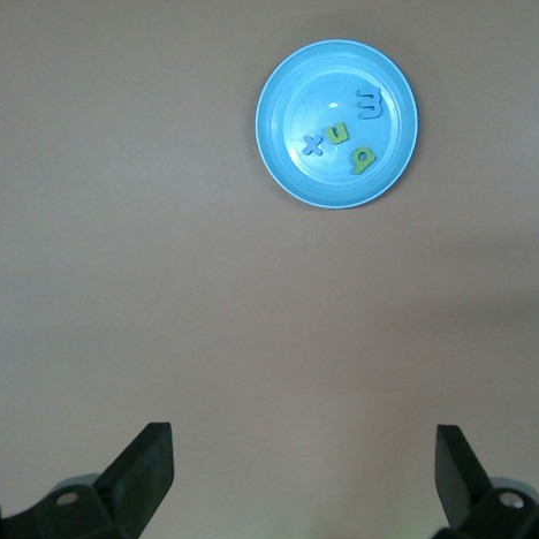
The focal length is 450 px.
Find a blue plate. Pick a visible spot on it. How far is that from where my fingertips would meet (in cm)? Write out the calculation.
Where the fingertips would meet: pixel (303, 450), depth ~ 16.4 cm
Blue plate: pixel (294, 173), depth ~ 57.3 cm
Forward = object depth - fingertip depth = 57.3 - 16.4 = 40.9 cm
Right of the fingertips ~ -3.8 cm
Down from the fingertips ~ -20.1 cm
Distance = sqrt(forward**2 + right**2 + down**2) = sqrt(40.9**2 + (-3.8)**2 + (-20.1)**2) = 45.7 cm
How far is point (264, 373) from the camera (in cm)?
63.8
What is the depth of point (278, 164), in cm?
56.7
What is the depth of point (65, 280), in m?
0.630
